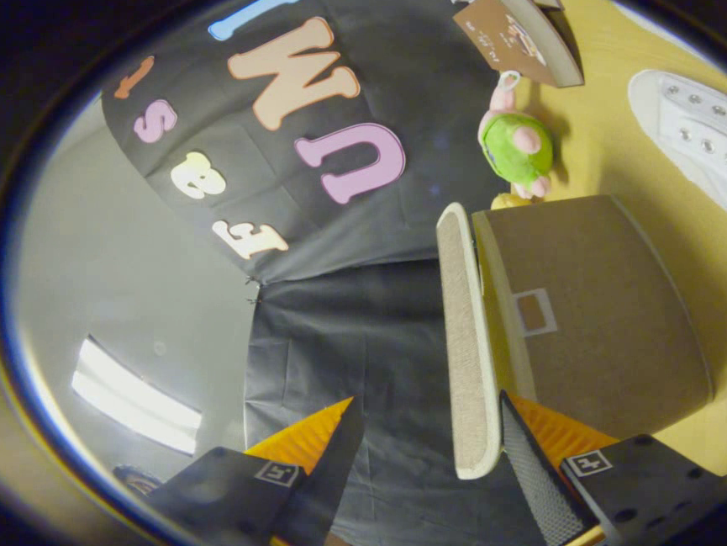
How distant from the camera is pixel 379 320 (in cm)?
104.4

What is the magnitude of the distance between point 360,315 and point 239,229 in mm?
695

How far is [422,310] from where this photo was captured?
0.985m

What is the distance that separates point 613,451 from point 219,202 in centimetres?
124.8

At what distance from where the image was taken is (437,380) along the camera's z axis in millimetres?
811

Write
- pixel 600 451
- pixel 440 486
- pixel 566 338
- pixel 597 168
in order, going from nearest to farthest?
pixel 600 451, pixel 566 338, pixel 597 168, pixel 440 486

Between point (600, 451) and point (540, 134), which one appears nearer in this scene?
point (600, 451)

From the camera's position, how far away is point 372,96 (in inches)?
23.88

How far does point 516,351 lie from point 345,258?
1.114m

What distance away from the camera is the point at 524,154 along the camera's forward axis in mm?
303

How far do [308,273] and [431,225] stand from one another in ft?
2.229

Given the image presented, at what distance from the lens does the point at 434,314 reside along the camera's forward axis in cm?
95.4

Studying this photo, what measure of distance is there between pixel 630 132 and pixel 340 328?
3.649 feet

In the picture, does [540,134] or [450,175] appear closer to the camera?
[540,134]

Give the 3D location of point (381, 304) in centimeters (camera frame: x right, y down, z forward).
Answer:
(6.7, 14.3, 108.0)

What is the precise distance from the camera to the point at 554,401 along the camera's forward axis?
4.76 inches

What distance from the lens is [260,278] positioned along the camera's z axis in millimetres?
1487

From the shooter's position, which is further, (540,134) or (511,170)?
(511,170)

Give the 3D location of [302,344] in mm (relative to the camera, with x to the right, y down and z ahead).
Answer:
(-275, 345, 1149)

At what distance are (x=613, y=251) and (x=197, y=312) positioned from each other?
1550 millimetres

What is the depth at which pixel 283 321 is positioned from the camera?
1278 millimetres

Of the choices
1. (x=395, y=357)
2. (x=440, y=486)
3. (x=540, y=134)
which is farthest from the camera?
(x=395, y=357)

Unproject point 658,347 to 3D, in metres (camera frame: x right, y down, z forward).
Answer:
(0.203, 0.058, 0.101)
